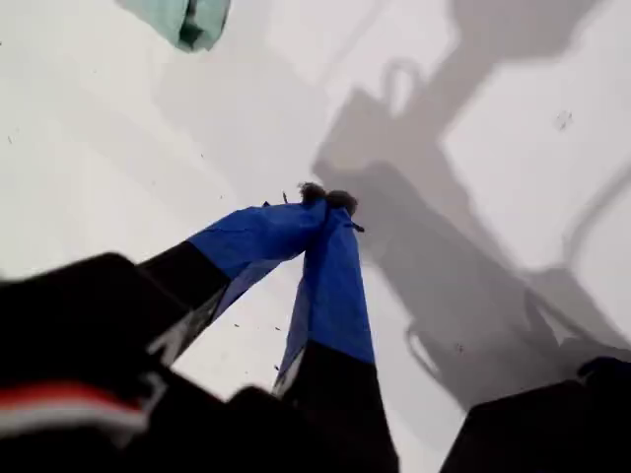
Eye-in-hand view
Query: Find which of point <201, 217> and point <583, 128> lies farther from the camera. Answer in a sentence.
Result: Between point <201, 217> and point <583, 128>, the object deeper in the scene is point <201, 217>.
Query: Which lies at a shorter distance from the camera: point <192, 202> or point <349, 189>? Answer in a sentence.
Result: The nearer to the camera, of point <192, 202> and point <349, 189>, is point <349, 189>.
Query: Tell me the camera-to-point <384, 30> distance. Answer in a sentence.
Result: Seen from the camera, point <384, 30> lies at a depth of 204 millimeters.
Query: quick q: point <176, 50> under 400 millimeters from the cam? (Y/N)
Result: Y
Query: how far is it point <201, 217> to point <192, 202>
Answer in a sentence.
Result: The segment joining point <201, 217> and point <192, 202> has a length of 11 millimeters.
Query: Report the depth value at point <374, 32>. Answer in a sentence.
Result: The distance from the camera to point <374, 32> is 207 millimeters.
